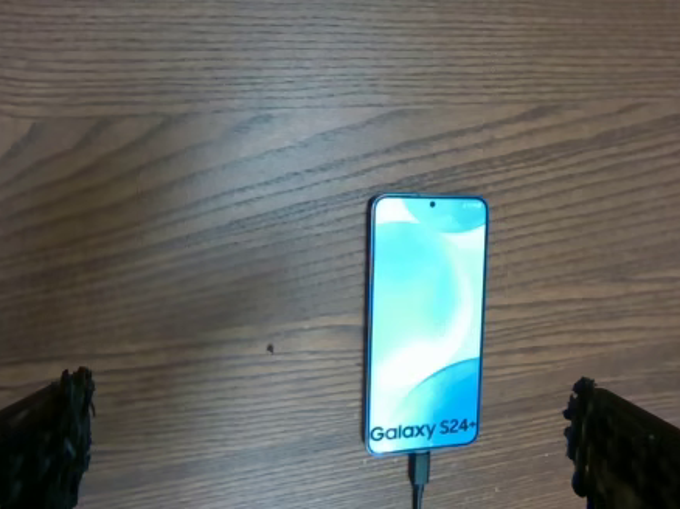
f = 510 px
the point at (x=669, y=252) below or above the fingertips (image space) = Above.
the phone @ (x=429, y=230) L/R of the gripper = Right.
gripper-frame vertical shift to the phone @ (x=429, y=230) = 6 cm down.
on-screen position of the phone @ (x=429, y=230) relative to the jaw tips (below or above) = Above.
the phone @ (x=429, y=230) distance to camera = 30 cm.
